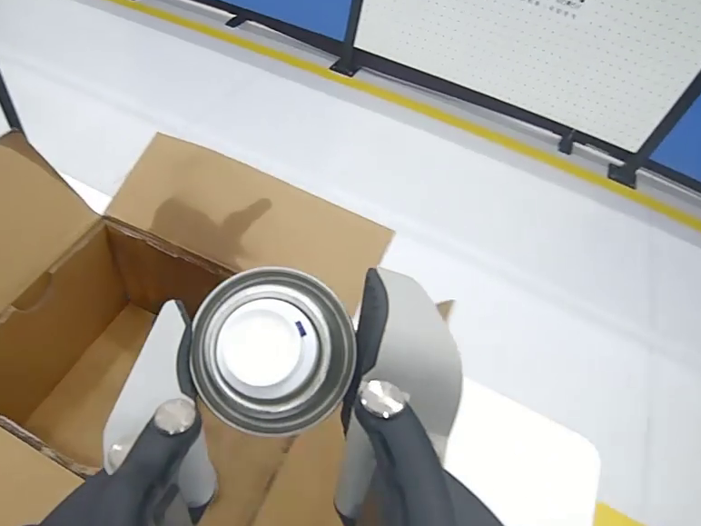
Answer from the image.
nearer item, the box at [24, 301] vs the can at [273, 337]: the can
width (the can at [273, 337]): 0.04 m
